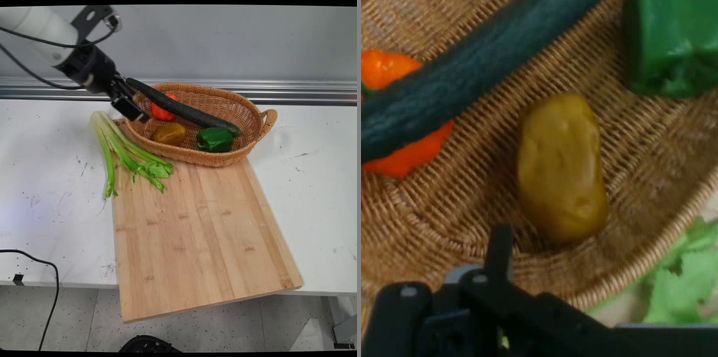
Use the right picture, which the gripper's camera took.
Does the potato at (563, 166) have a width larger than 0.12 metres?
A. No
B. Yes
A
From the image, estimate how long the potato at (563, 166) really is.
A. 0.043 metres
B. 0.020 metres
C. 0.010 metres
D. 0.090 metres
D
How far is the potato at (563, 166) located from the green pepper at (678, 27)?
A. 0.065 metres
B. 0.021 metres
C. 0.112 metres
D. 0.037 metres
C
